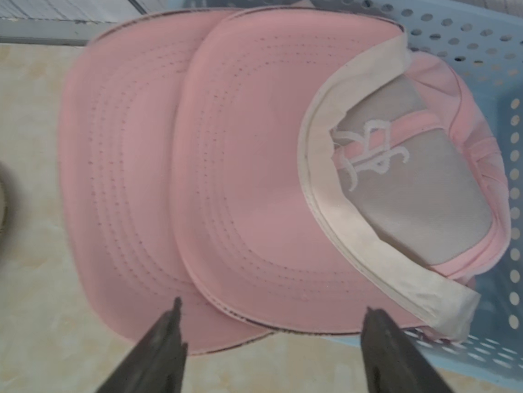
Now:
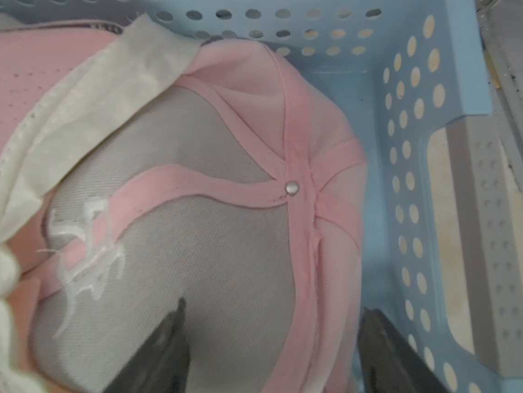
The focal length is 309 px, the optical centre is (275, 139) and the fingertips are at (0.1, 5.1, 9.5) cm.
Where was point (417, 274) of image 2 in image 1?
out of view
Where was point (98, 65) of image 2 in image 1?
[383, 46]
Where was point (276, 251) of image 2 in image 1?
[473, 177]
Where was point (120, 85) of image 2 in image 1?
[387, 62]
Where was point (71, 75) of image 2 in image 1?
[374, 47]
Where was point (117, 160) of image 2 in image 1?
[390, 101]
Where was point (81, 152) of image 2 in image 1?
[365, 93]
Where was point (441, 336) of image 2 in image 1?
out of view
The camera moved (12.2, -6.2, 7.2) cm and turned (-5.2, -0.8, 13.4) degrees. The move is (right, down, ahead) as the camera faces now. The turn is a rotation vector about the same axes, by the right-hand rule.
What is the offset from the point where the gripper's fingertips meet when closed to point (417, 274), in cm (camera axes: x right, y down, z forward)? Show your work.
Same point in image 1: out of view, so can't triangulate
Depth ≈ 15.0 cm
Right of the camera ≈ 6.9 cm
Down from the camera ≈ 6.1 cm
From the fingertips = (right, down, depth) − fingertips = (6.9, 6.1, 15.0) − (0.1, 5.1, 9.5) = (6.8, 1.0, 5.5) cm
If I closed now, would that point be between the fingertips? no
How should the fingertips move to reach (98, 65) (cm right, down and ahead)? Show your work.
Same point in image 1: (383, 46)
Lens distortion: small
Without the rotation = (383, 46) rotated by (5.2, 0.8, -13.4) degrees = (363, -10)
Parallax in x = 363 − 98 = 265 px
Pixels from centre = 363 − 275 = 88 px
Depth = (focal length × move right − pixels from centre × move ahead) / parallax = (309 × 12.2 − 88 × 7.2) / 265 = (3769.8 − 633.6) / 265 = 3136.2 / 265 = 11.8 cm
Right of the camera ≈ -6.8 cm
Down from the camera ≈ -2.6 cm
From the fingertips = (right, down, depth) − fingertips = (-6.8, -2.6, 11.8) − (0.1, 5.1, 9.5) = (-6.9, -7.7, 2.3) cm
If I closed now, would that point be between the fingertips? no
